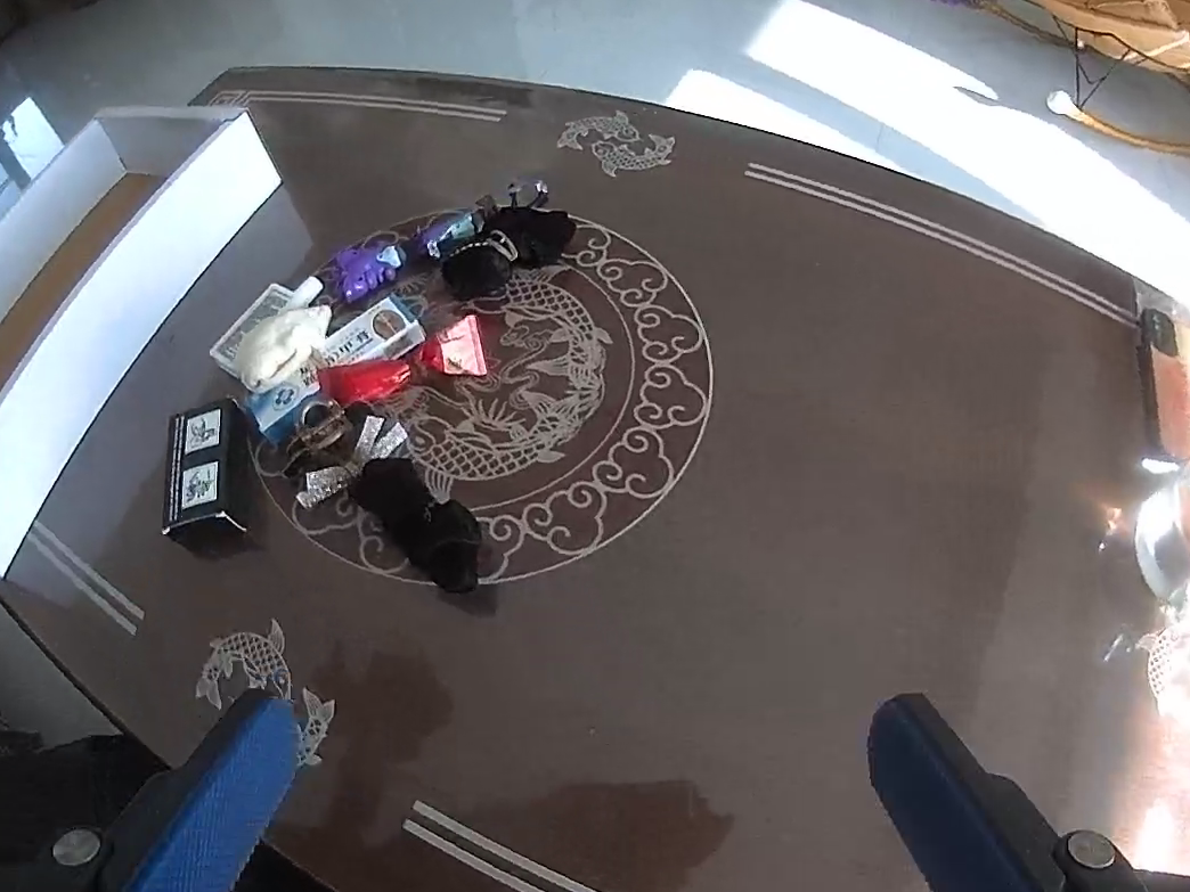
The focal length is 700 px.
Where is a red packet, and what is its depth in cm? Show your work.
Position in the image: (454, 350)
Edge pixels: (415, 355), (483, 343)
Size in pixels = √((483 − 415)² + (355 − 343)²) = 69 px
Real size ≈ 4.9 cm
Distance from the camera = focal length × real size ÷ size in pixels = 700 × 4.9 ÷ 69 = 49.7 cm
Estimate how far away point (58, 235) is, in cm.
65.7
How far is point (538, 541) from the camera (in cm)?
44.6
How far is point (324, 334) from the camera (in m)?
0.511
